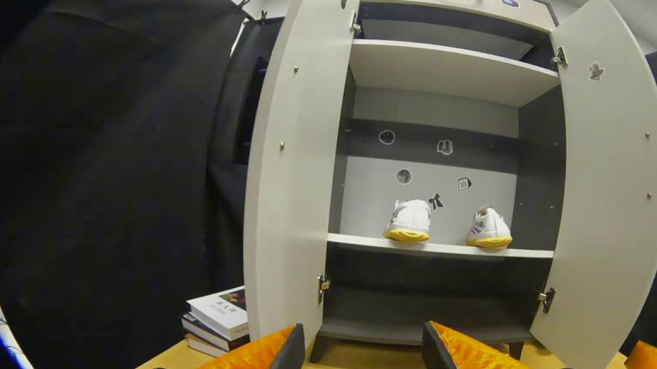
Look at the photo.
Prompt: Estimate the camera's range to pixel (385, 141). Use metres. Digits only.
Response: 0.710

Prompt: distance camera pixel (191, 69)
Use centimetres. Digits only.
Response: 81.7

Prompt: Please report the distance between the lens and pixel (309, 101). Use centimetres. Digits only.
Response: 33.7

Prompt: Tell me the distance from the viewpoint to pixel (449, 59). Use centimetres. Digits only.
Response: 47.3

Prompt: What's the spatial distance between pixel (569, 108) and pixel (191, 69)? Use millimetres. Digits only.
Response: 1105

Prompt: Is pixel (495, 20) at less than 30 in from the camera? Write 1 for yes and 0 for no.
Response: 1

